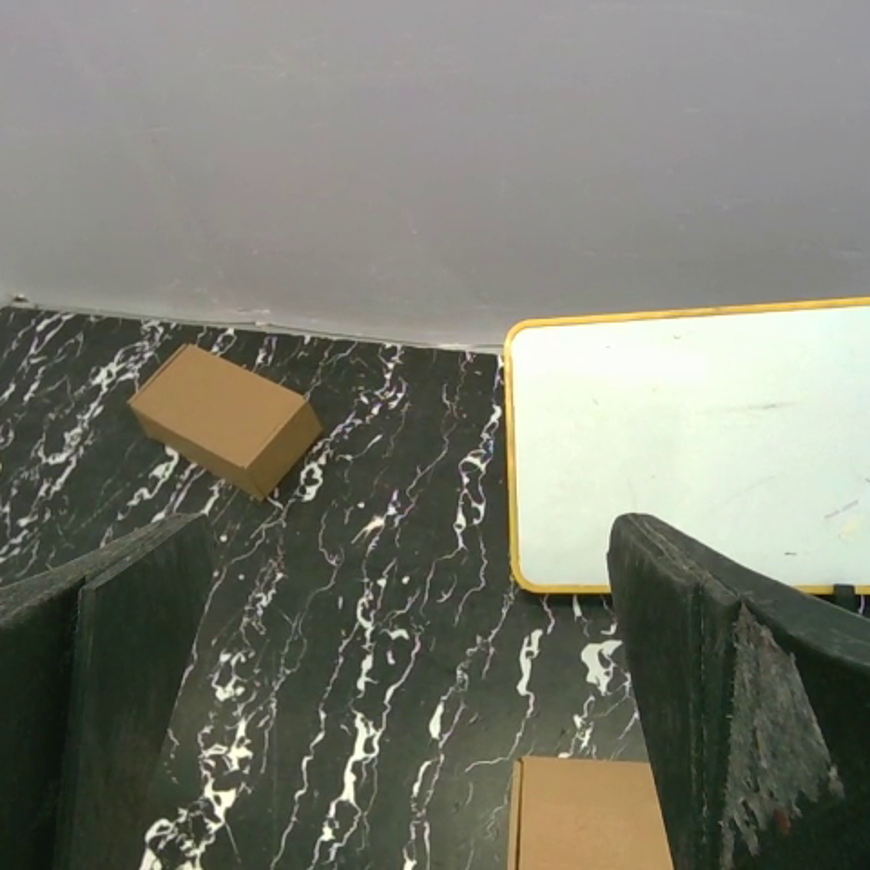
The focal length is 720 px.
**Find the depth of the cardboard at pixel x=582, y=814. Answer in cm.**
roughly 46 cm

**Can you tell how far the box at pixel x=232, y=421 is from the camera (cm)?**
roughly 69 cm

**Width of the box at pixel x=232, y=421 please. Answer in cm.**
roughly 10 cm

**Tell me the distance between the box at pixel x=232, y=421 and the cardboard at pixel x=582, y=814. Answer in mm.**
roughly 457 mm

